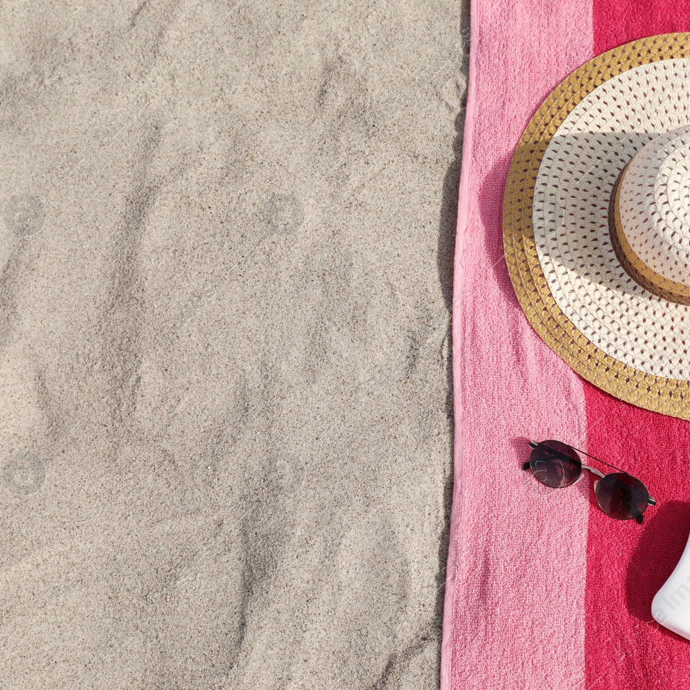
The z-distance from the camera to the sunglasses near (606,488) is ninety-five centimetres.
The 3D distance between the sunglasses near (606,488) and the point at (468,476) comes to fourteen centimetres.
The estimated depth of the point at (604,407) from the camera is ninety-eight centimetres.
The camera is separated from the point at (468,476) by ninety-eight centimetres.
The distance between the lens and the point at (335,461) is ninety-nine centimetres.
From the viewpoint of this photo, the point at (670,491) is ninety-seven centimetres away.
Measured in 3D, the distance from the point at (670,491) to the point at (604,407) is eleven centimetres.
